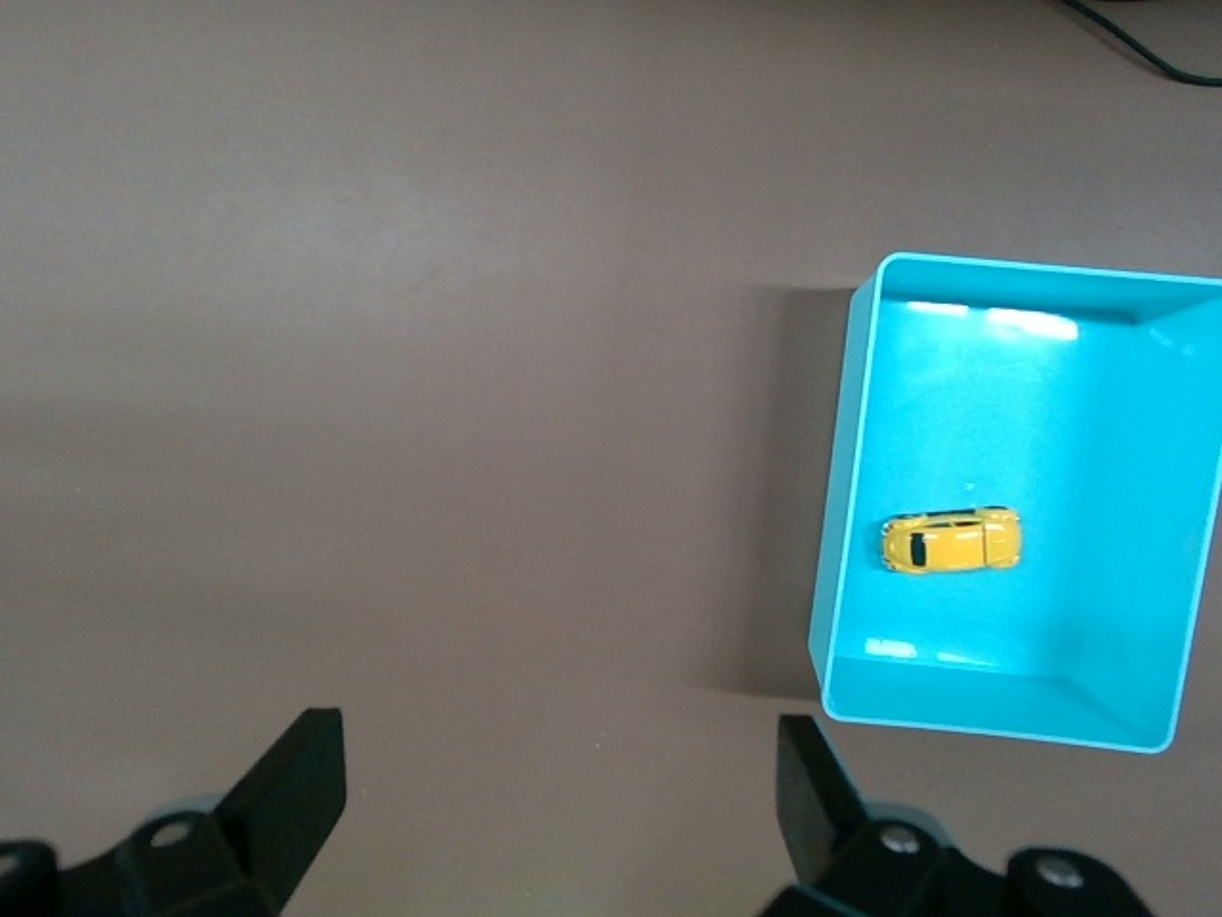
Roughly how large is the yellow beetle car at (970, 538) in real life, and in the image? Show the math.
True span ≈ 10.3 cm
Edge pixels: (882, 545), (1021, 535)
Span in pixels = √((1021 - 882)² + (545 - 535)²) = 139 px
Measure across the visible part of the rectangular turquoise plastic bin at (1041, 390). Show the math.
True span ≈ 31.8 cm
Edge pixels: (996, 734), (1045, 267)
Span in pixels = √((1045 - 996)² + (734 - 267)²) = 470 px
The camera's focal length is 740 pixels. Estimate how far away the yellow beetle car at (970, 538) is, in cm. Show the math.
Distance = focal length × true span / span in pixels = 740 × 10.3 / 139 = 54.8 cm
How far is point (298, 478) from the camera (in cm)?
61.9
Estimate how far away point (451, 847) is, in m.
0.641
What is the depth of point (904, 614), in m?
0.599
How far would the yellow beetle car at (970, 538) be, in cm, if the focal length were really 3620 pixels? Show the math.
Distance = focal length × true span / span in pixels = 3620 × 10.3 / 139 = 268.2 cm
